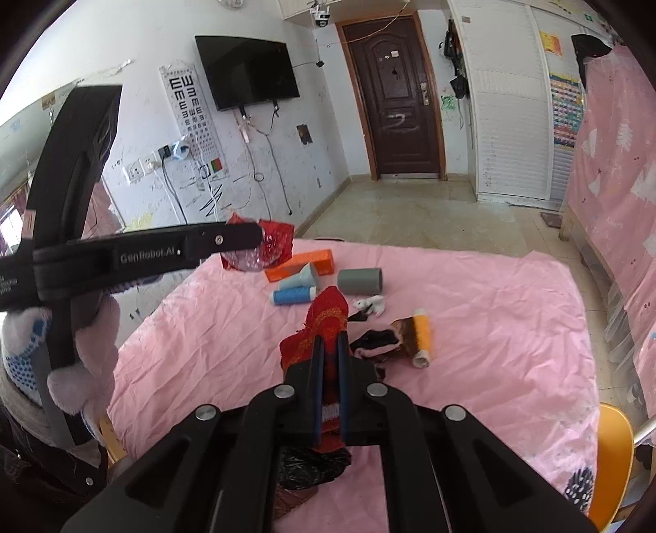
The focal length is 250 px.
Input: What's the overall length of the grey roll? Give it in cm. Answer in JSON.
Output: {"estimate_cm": 5.1}
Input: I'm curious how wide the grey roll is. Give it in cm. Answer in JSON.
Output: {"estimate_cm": 3.0}
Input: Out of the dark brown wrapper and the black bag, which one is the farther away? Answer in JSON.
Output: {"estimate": "dark brown wrapper"}
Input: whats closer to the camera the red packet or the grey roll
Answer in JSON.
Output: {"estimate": "red packet"}
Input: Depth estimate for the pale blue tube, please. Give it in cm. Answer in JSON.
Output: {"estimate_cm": 29.2}
